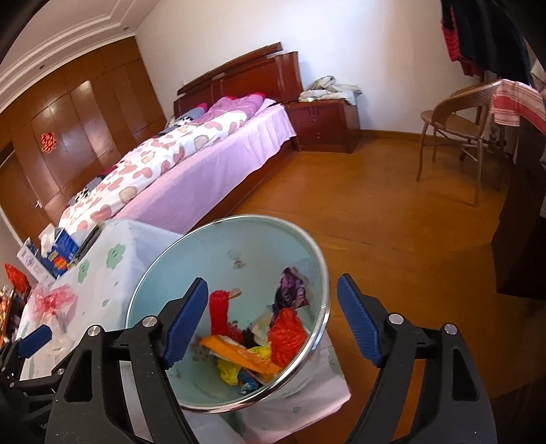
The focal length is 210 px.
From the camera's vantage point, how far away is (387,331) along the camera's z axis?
0.224ft

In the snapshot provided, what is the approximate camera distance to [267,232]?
251mm

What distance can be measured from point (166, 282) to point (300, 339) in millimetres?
181

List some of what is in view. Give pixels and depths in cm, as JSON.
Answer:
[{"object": "light blue bin", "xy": [164, 273], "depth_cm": 24.4}]

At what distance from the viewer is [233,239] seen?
279 millimetres

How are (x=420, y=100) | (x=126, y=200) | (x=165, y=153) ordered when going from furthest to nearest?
(x=420, y=100) → (x=165, y=153) → (x=126, y=200)

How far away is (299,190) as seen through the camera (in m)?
1.392

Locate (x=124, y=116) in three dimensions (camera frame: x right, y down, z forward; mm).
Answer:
(-2401, -1767, 2529)

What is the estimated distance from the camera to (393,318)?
7.1 centimetres

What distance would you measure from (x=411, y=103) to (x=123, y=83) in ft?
13.256

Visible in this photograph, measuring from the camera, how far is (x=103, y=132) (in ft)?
7.577

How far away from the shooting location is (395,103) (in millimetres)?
1381

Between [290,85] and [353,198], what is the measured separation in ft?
3.854

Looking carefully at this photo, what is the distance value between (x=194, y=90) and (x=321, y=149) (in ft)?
6.308

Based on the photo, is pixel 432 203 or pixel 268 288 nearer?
pixel 268 288

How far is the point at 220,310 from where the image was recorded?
0.935 feet

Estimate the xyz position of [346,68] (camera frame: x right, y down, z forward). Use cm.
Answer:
(67.4, -136.7, 139.0)

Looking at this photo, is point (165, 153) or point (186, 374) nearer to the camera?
point (186, 374)
